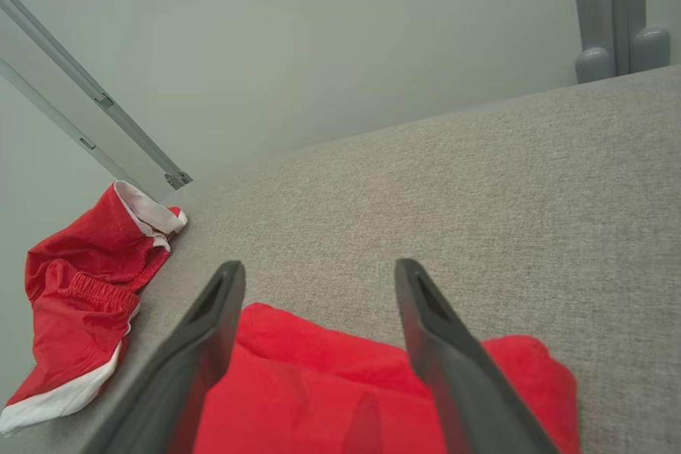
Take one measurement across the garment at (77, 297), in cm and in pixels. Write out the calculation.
Physical span: about 22.9 cm
Edges: (13, 431), (132, 186)
Span in pixels = sqrt((132 - 13)^2 + (431 - 186)^2) = 272 px
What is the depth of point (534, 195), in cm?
20.0
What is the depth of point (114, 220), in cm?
36.3
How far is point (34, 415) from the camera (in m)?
0.289
